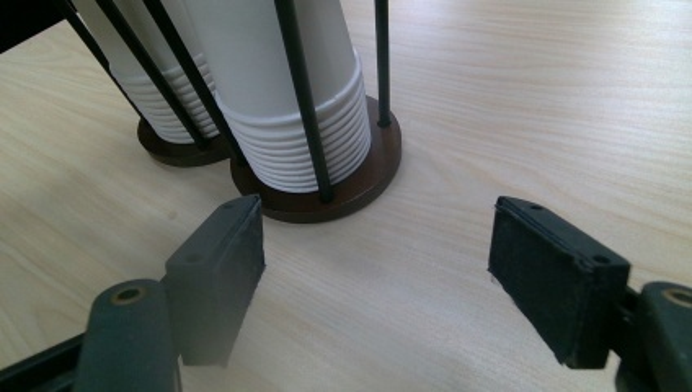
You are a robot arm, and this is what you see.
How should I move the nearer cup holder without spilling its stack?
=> Keep it upright and lift it gently.
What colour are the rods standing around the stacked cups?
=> Black
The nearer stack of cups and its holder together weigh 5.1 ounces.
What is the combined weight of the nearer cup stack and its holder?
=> Together they weigh 5.1 ounces.
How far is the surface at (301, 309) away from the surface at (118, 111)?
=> 25.3 cm.
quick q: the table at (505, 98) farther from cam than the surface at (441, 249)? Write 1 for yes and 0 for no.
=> 1
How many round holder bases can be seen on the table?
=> Two round bases can be seen.
